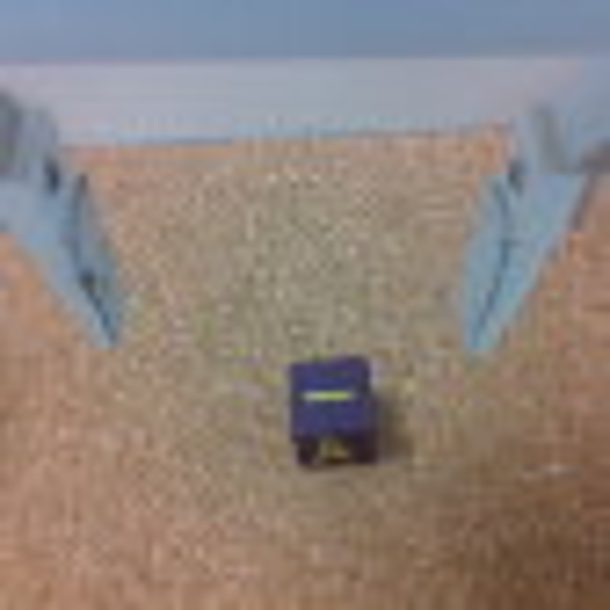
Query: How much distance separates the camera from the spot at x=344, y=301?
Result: About 0.383 meters
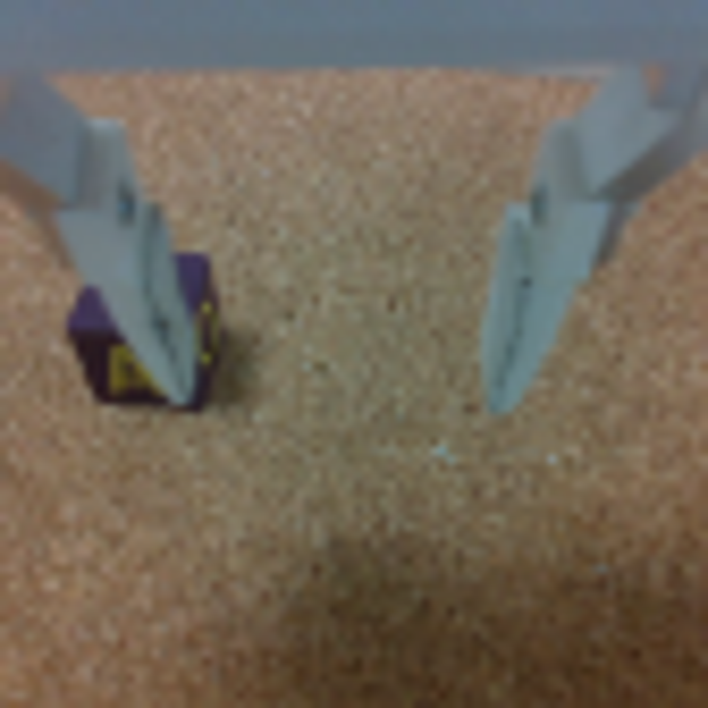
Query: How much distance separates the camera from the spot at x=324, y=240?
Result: About 0.326 meters
